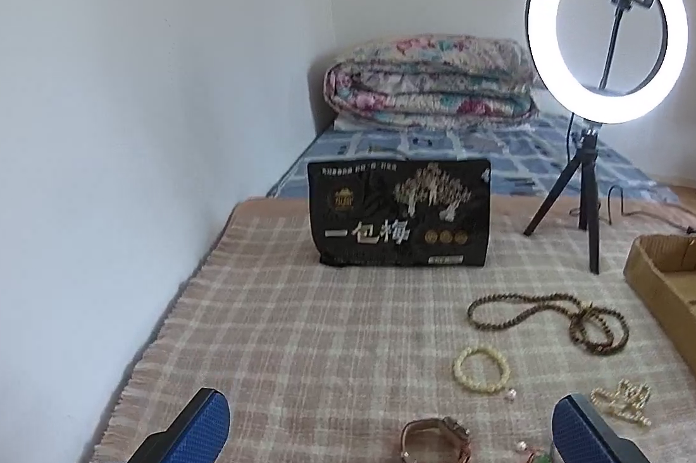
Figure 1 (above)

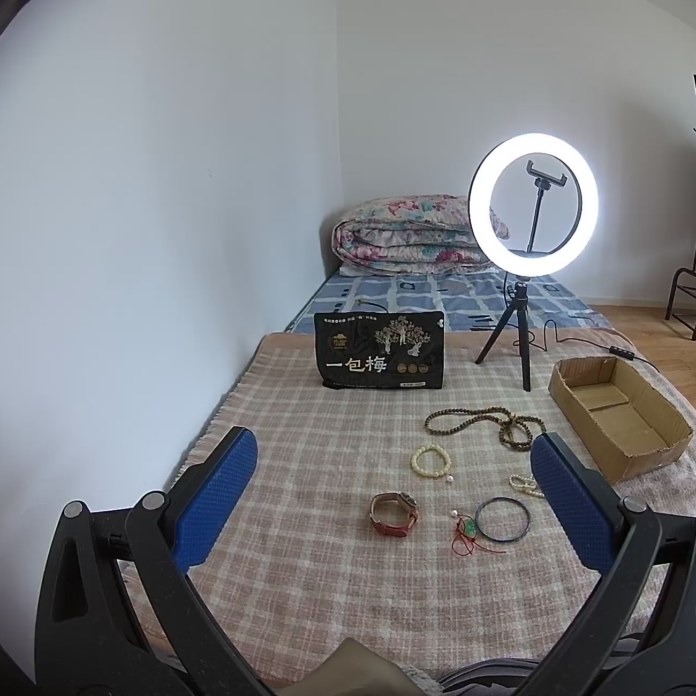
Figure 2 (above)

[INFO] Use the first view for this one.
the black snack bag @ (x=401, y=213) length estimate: 0.24m
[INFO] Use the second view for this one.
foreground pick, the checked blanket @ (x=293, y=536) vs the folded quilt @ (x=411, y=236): the checked blanket
